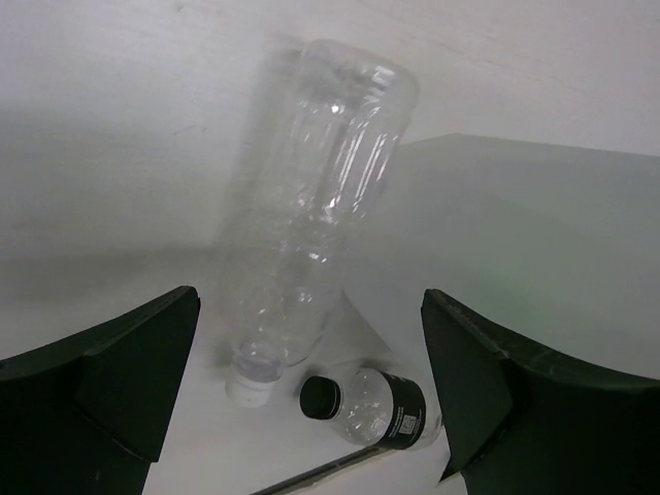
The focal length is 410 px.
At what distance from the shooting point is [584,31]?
0.332m

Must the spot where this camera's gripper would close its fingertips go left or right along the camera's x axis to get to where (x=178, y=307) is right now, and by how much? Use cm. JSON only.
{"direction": "left", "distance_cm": 4.2}

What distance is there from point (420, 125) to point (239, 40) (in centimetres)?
13.9

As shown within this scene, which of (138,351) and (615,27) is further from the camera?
(615,27)

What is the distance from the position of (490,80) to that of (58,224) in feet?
0.974

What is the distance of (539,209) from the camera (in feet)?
0.607

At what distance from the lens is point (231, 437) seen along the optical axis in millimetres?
315

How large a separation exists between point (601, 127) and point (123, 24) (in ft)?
1.454

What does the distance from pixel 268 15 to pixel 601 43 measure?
317 mm

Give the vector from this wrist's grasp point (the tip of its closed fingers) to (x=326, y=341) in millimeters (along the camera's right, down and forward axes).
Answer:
(9, 56, 177)

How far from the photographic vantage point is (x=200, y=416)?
0.288m

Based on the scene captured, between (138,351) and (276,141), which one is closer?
(138,351)

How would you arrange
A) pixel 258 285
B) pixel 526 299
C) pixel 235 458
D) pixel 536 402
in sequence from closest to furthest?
pixel 536 402, pixel 526 299, pixel 258 285, pixel 235 458

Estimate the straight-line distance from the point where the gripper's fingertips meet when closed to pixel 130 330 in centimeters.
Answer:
6.5

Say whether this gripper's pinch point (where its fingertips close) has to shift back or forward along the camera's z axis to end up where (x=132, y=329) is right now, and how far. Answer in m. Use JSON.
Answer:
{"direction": "back", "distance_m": 0.048}

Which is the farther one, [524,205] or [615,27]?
[615,27]

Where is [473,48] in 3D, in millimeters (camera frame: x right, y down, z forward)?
(105, -141, 279)

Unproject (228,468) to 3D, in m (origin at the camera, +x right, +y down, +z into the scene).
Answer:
(-0.077, 0.178, 0.329)

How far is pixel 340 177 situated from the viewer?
26.5cm

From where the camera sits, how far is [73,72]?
17.0cm

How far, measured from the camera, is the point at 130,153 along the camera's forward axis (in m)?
0.194

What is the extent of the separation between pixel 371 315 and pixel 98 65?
21.6 centimetres

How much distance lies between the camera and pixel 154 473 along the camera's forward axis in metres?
0.289

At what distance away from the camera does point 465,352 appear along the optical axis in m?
0.104

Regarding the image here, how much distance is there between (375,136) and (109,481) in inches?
9.12

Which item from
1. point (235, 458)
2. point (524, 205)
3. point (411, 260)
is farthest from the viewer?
point (235, 458)

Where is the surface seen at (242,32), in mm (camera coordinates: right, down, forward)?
(-39, -108, 198)
